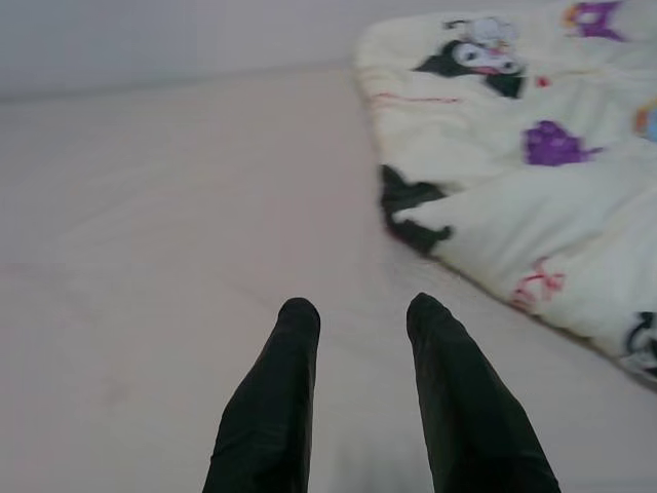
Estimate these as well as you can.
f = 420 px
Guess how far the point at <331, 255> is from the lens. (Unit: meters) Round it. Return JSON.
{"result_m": 0.55}
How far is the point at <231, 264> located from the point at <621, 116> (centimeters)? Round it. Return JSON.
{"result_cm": 59}
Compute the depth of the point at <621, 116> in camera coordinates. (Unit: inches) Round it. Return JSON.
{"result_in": 24}
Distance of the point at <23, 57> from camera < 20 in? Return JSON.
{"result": false}
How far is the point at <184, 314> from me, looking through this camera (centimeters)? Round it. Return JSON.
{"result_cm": 53}
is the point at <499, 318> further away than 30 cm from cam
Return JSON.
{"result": true}
